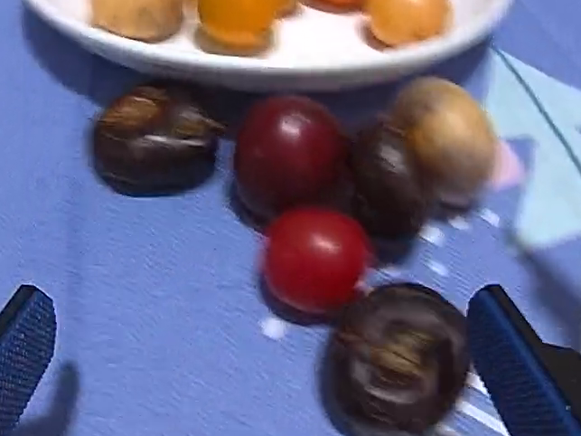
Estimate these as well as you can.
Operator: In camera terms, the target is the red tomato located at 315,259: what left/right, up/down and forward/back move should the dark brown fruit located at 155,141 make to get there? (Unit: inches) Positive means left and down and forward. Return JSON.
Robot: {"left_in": -1.9, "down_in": 1.3, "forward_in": -1.3}
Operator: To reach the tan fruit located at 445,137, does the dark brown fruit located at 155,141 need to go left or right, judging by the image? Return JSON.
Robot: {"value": "right"}
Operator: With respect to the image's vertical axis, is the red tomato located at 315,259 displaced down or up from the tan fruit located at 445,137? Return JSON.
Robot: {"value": "down"}
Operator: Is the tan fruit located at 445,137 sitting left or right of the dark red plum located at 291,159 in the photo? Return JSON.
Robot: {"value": "right"}
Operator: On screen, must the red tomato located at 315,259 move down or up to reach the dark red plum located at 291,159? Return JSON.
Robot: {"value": "up"}
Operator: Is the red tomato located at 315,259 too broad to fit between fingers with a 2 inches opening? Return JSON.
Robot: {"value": false}
